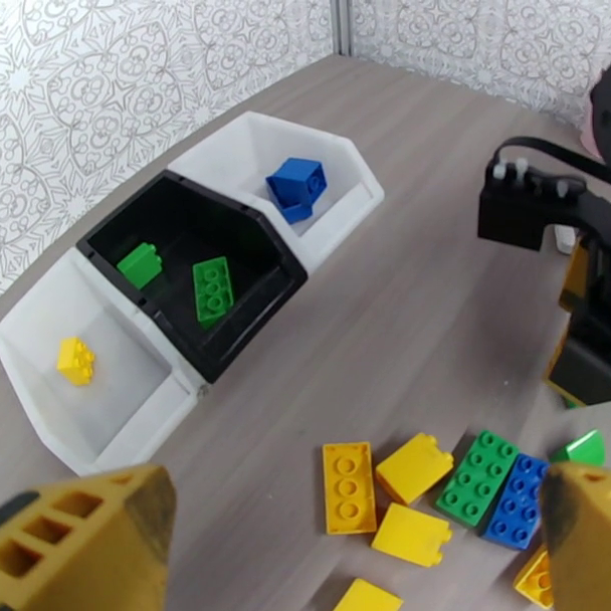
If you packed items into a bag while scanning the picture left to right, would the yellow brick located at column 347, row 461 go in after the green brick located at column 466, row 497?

no

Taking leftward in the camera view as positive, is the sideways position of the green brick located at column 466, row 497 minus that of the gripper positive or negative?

negative

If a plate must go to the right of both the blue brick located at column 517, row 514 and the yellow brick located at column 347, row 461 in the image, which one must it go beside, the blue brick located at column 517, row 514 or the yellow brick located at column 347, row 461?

the blue brick

